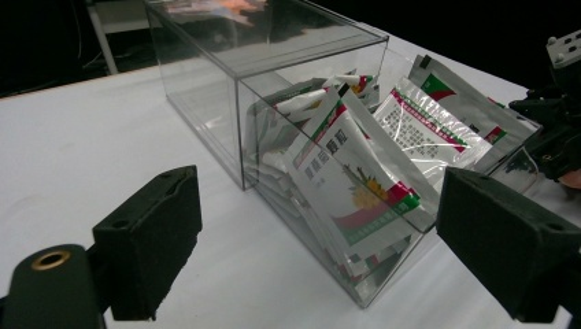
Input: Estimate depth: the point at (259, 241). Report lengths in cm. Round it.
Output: 23 centimetres
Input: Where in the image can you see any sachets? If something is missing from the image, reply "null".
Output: (343, 177)
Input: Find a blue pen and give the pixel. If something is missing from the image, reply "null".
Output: null
